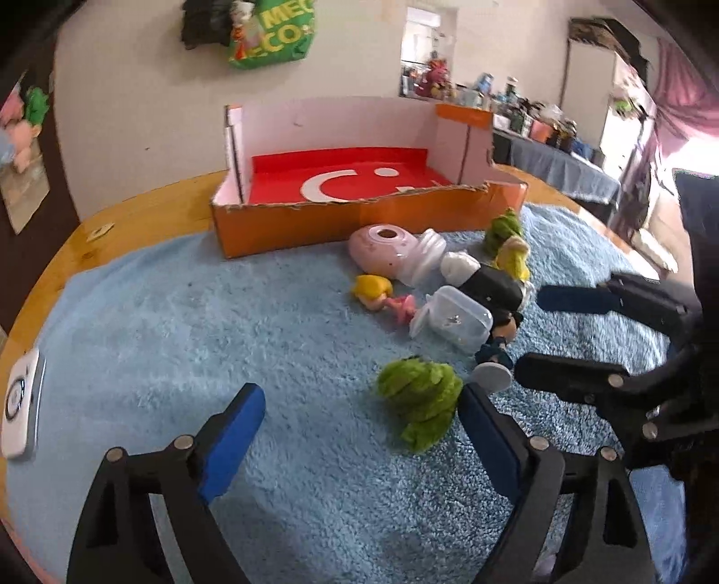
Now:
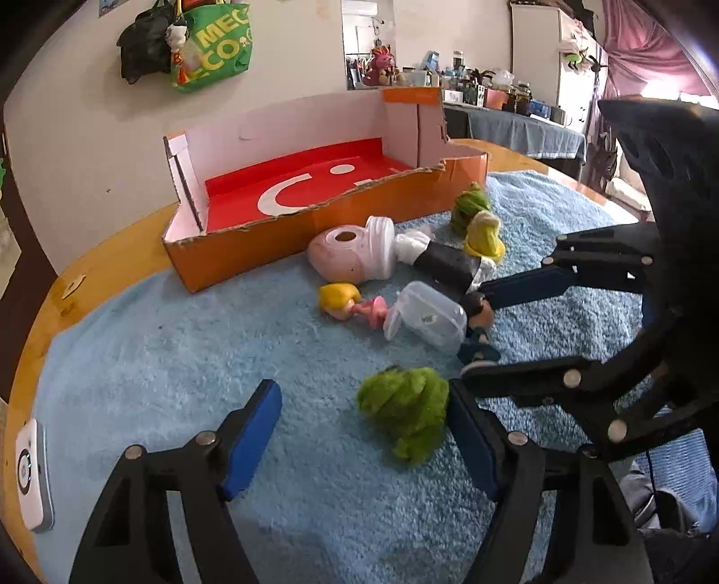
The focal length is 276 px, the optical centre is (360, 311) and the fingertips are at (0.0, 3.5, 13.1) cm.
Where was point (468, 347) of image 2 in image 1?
[487, 350]
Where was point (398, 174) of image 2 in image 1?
[444, 187]
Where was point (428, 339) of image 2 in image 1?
[451, 338]
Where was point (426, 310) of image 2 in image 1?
[455, 313]
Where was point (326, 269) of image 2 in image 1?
[365, 260]
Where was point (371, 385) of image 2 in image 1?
[392, 370]
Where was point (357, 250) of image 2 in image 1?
[397, 247]
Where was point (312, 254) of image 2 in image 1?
[353, 244]
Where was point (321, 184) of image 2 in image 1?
[365, 182]
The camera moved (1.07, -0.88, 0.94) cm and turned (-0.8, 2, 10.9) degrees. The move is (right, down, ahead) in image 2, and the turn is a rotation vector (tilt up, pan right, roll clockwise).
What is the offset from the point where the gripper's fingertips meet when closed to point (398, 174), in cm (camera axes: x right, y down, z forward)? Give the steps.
In image 1: (444, 187)
Lens distortion: too large to triangulate
Depth ≈ 16.7 cm
Right of the camera ≈ 2.6 cm
Down from the camera ≈ -9.1 cm
From the fingertips = (right, down, depth) - fingertips = (2.6, -9.1, 16.7) - (0.0, 3.5, 13.1) = (2.6, -12.6, 3.6) cm
If I closed now, would that point be between the fingertips? no
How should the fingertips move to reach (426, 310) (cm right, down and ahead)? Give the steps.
In image 1: (455, 313)
Lens distortion: small
Without the rotation = (455, 313) rotated by (0.8, -2, -10.9) degrees = (443, 292)
Shift in y = 292 - 310 = -18 px
Pixels from centre = 292 - 311 = -19 px
Depth = (focal length * move down - pixels from centre * move ahead) / shift = (276 * (-0.88) - (-19) * 0.94) / (-18) = (-242.88 - (-17.86)) / (-18) = -225.02 / (-18) = 12.5 cm
Right of the camera = (x - centre x) * depth / focal length = (426 - 360) * 12.5 / 276 = 3.0 cm
Down from the camera = (y - centre y) * depth / focal length = (310 - 311) * 12.5 / 276 = 0.0 cm
From the fingertips = (right, down, depth) - fingertips = (3.0, 0.0, 12.5) - (0.0, 3.5, 13.1) = (3.0, -3.5, -0.6) cm
If I closed now, would that point be between the fingertips? no
